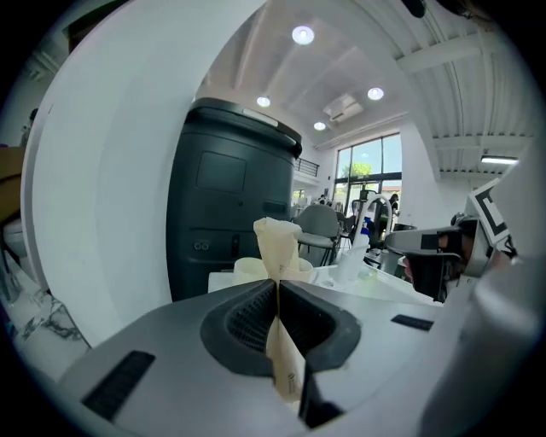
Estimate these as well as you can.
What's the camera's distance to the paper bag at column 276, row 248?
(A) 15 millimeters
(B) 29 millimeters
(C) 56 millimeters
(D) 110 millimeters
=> D
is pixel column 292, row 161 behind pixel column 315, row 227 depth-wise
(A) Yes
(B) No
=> B
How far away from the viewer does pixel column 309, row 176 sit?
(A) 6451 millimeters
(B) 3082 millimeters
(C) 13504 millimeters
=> A
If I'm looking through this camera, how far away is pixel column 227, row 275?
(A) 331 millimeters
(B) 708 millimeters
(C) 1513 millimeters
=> A
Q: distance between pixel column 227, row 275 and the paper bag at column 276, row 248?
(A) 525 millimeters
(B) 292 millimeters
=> B
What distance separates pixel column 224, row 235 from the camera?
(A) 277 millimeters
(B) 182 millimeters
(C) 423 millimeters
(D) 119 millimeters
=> C
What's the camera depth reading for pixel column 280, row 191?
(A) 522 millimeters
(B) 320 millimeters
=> A
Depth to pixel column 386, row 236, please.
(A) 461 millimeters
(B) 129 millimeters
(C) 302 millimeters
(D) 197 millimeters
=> A
